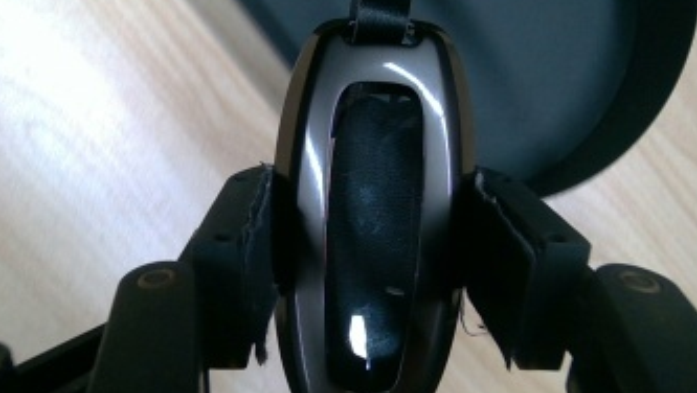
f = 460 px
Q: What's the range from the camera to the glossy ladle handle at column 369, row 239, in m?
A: 0.084
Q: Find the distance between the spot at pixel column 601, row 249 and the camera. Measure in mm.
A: 224
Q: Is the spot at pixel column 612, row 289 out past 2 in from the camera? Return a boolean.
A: True
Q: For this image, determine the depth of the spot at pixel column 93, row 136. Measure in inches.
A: 7.0
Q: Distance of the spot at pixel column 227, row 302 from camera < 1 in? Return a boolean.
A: False
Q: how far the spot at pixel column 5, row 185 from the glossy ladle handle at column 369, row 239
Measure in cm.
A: 16.9
